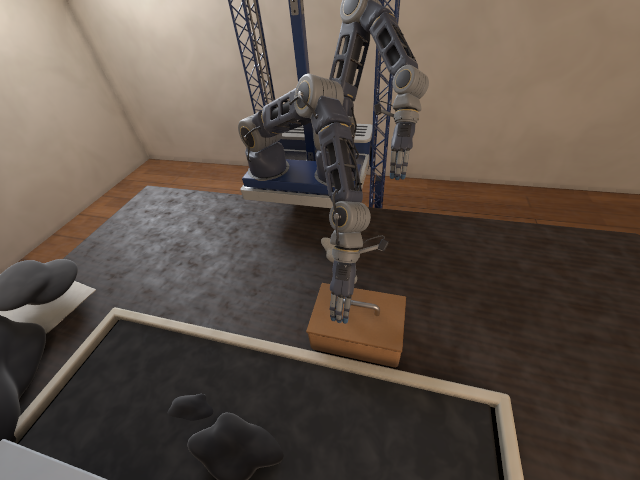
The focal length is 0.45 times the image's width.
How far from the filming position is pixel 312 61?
2.243 meters

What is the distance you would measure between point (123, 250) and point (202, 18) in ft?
6.530

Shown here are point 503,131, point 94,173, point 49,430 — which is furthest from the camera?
point 94,173

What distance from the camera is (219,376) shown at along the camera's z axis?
78.1cm

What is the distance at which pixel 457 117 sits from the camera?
7.393 feet

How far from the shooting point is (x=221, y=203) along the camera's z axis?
1372 mm

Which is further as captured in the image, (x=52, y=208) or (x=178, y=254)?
(x=52, y=208)

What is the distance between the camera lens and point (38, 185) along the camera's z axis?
237.2cm

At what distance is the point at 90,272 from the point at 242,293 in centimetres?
61.8

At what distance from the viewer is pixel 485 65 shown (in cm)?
198.8

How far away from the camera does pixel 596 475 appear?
0.600 metres

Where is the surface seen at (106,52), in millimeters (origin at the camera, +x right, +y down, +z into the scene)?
(-1869, -1642, 2618)

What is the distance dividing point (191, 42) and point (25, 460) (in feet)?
8.920

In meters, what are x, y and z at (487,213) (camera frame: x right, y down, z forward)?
(1.276, -0.202, 2.277)

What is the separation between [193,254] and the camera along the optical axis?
114.6 cm

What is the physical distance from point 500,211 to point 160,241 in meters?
2.300

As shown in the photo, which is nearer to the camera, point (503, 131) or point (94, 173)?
point (503, 131)

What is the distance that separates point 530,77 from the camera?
6.467 feet

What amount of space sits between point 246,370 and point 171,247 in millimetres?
642

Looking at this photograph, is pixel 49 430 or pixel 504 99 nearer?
pixel 49 430

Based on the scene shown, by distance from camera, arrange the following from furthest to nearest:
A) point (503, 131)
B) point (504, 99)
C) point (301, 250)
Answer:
point (503, 131) → point (504, 99) → point (301, 250)

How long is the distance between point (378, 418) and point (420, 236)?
65.3 centimetres

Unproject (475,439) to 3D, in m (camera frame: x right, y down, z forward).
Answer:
(0.333, 0.428, 0.641)
